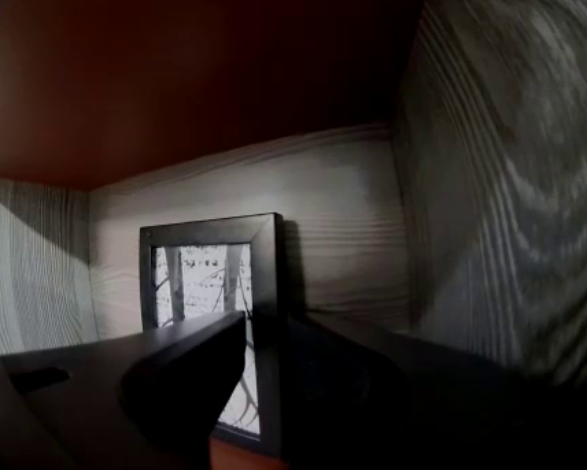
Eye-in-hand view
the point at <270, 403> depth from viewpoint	11 centimetres
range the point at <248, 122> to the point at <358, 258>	9 centimetres
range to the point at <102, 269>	16 centimetres
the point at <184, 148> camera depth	11 centimetres
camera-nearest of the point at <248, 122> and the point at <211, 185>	the point at <248, 122>
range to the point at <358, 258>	11 centimetres
